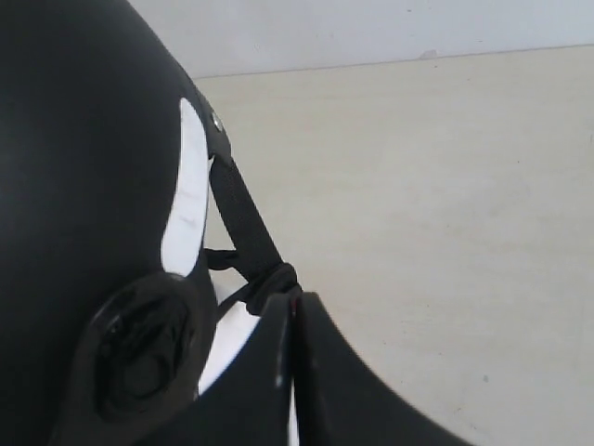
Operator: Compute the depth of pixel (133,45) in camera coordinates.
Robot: about 15.4 centimetres
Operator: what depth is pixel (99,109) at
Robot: about 13.4 centimetres
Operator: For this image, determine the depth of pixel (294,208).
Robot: about 53.8 centimetres
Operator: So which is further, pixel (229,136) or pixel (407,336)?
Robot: pixel (229,136)
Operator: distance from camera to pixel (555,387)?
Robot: about 33.8 centimetres
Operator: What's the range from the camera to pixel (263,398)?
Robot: about 7.1 centimetres
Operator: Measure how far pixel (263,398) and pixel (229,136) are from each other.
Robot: about 61.7 centimetres
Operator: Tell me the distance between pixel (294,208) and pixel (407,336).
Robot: about 20.2 centimetres
